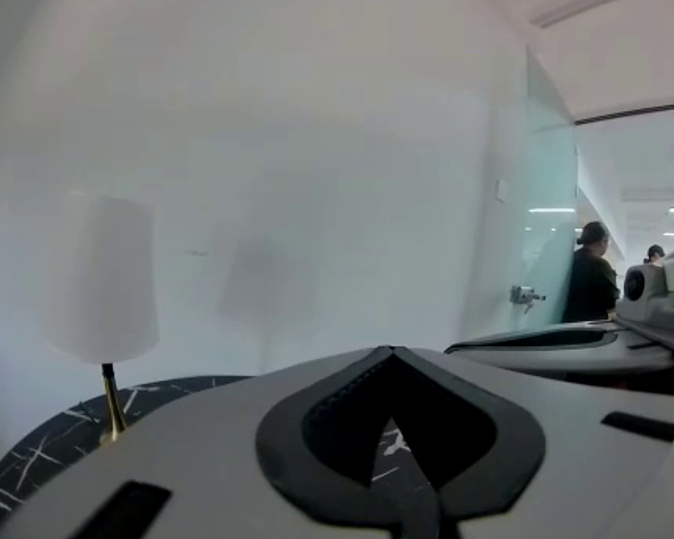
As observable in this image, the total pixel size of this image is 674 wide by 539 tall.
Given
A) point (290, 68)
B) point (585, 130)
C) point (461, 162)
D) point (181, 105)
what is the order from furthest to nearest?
point (585, 130) > point (461, 162) > point (290, 68) > point (181, 105)

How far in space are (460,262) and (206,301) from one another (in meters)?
0.807

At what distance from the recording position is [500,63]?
729 mm

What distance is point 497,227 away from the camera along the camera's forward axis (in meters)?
0.863

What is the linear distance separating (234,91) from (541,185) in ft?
4.354

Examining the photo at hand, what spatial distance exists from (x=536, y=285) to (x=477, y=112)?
2.909 feet

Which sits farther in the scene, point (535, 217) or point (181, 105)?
point (535, 217)

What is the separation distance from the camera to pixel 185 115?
0.445 m

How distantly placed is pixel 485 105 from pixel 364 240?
0.833 meters

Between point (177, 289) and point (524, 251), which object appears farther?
point (524, 251)

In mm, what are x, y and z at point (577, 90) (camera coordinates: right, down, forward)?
(1762, -1322, 874)

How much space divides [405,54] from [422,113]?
0.751 feet

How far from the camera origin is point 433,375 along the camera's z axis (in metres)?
0.083

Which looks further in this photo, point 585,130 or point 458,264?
point 585,130

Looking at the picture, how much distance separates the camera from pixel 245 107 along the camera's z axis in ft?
1.589

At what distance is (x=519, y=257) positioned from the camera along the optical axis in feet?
3.128

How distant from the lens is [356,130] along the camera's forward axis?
1.920 ft

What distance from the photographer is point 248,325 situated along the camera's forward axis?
583 mm

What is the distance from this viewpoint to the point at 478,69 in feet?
2.269

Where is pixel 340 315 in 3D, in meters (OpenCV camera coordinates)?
(0.009, 0.128, 0.663)

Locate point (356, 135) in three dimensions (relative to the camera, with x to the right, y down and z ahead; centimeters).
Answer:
(4.3, -36.9, 58.8)

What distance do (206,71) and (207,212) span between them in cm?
34.2

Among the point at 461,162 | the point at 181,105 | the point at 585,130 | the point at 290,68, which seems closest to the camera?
the point at 181,105
